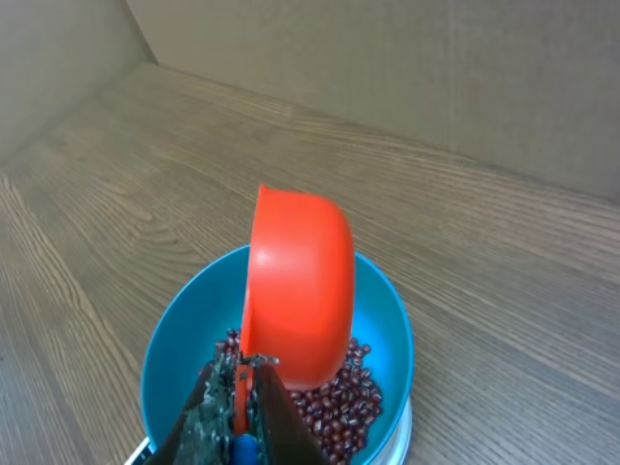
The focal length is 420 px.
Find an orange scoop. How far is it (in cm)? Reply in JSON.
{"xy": [302, 261], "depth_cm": 11.1}
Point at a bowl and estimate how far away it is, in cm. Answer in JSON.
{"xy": [204, 313], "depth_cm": 31.6}
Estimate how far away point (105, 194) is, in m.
0.63
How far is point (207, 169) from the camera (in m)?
0.58
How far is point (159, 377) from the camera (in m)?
0.28
